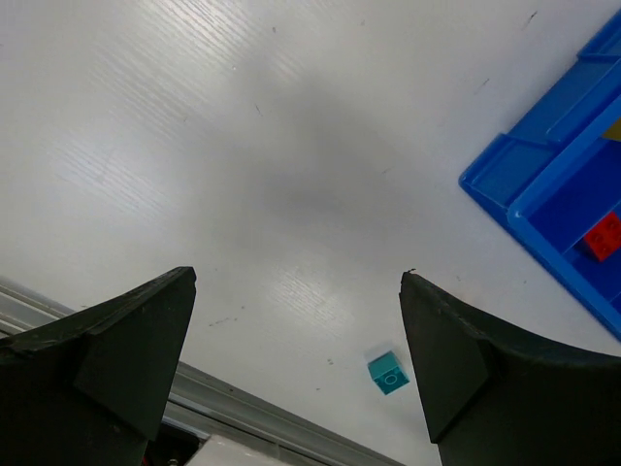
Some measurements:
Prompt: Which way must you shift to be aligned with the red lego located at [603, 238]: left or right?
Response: right

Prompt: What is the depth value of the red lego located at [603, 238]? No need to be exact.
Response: approximately 33 cm

